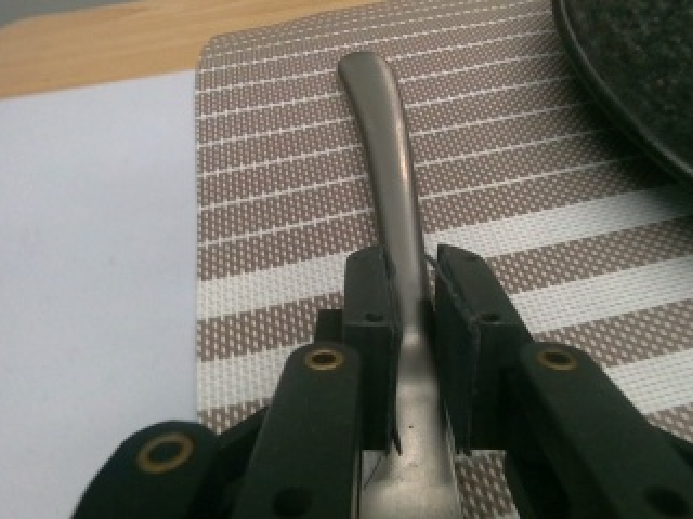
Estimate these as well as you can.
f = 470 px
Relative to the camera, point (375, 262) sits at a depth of 0.093 metres.
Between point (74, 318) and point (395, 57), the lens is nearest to point (74, 318).
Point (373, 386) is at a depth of 0.074 metres.
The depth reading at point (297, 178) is 0.141 metres.
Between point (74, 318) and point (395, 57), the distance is 0.133 metres.
